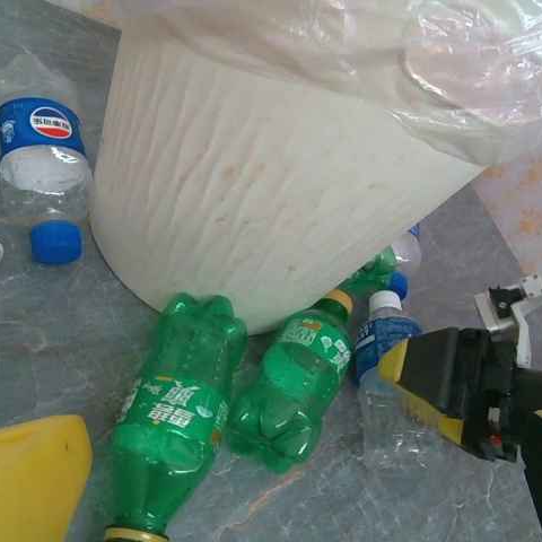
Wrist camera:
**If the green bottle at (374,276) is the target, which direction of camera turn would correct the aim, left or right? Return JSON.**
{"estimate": "right"}

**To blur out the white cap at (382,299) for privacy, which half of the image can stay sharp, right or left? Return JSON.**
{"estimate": "left"}

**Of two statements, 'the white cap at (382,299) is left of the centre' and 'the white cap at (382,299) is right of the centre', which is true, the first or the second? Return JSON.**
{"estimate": "the second"}

